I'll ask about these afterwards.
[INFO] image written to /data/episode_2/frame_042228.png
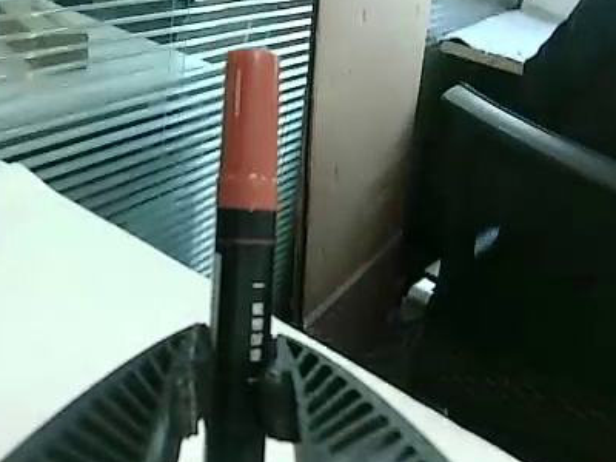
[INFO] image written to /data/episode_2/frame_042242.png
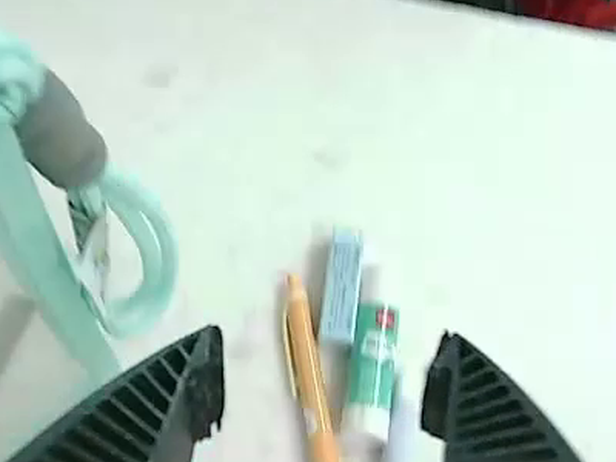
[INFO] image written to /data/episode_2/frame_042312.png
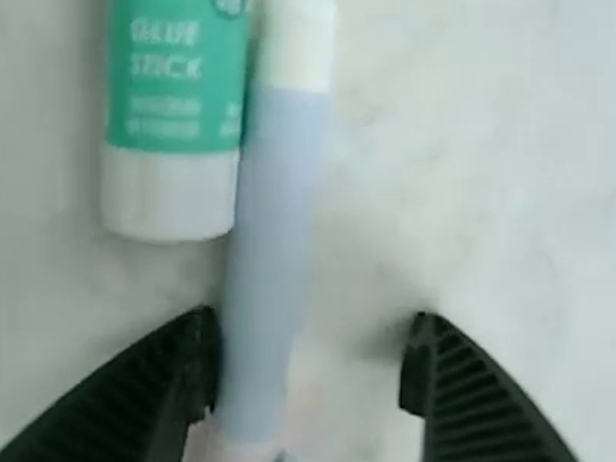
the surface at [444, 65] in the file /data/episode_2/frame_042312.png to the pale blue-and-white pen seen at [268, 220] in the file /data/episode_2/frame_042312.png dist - 38 mm
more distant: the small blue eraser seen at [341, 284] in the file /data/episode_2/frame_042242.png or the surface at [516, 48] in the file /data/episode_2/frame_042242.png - The surface at [516, 48] in the file /data/episode_2/frame_042242.png
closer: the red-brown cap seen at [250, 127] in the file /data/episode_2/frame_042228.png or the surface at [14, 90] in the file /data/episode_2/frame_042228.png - The red-brown cap seen at [250, 127] in the file /data/episode_2/frame_042228.png
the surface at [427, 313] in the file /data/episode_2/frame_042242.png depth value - 334 mm
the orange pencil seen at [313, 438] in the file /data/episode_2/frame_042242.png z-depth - 289 mm
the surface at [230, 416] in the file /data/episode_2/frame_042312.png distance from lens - 126 mm
